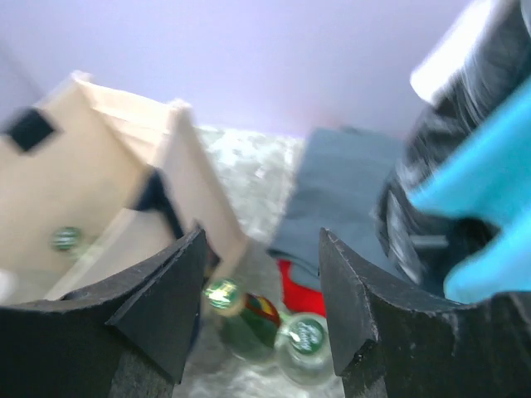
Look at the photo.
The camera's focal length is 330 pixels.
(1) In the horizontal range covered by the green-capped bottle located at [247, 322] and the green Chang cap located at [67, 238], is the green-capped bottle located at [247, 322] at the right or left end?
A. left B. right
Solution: B
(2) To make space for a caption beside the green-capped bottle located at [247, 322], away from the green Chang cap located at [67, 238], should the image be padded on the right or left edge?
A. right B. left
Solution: A
